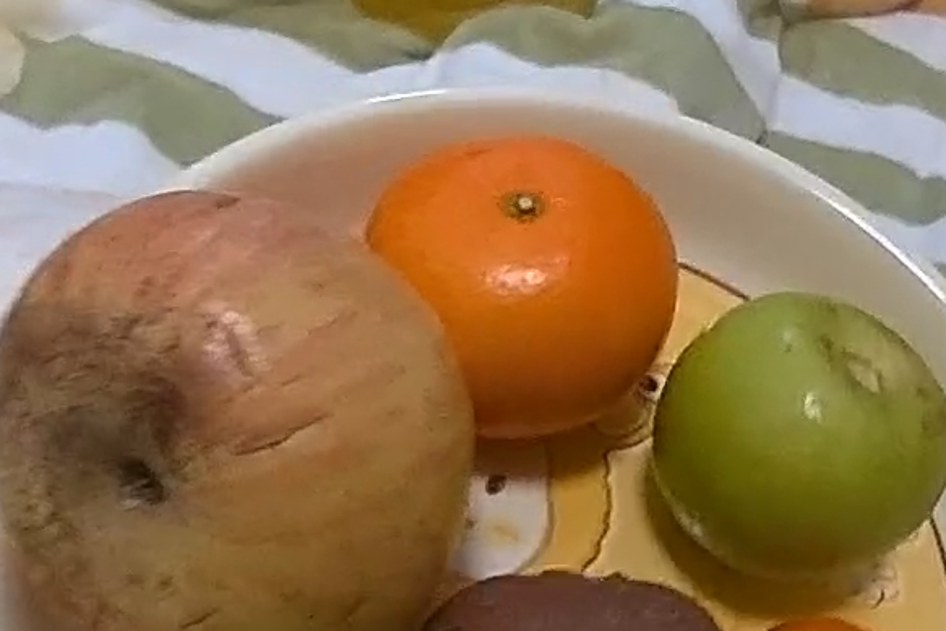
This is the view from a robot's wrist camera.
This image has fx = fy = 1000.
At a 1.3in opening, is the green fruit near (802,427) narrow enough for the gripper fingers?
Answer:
No.
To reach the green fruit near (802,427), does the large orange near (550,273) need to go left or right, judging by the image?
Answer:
Right.
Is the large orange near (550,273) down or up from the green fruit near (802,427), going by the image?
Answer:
Up.
